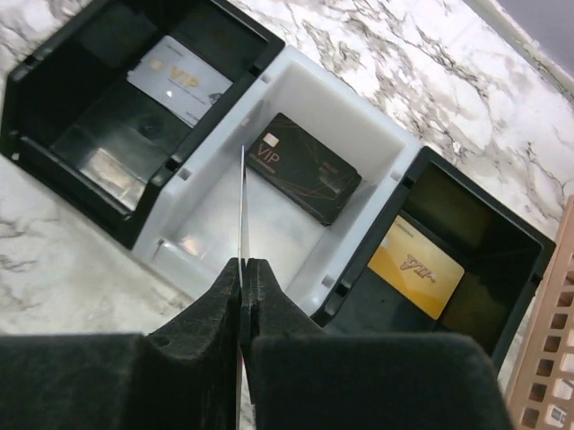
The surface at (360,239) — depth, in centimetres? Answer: It's roughly 25.4 centimetres from the lens.
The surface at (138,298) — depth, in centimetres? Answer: It's roughly 28.9 centimetres from the lens.
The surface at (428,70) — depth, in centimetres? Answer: It's roughly 39.9 centimetres from the lens.
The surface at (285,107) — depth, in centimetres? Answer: It's roughly 32.3 centimetres from the lens.
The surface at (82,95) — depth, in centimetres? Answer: It's roughly 29.1 centimetres from the lens.
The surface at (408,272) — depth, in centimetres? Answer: It's roughly 33.2 centimetres from the lens.
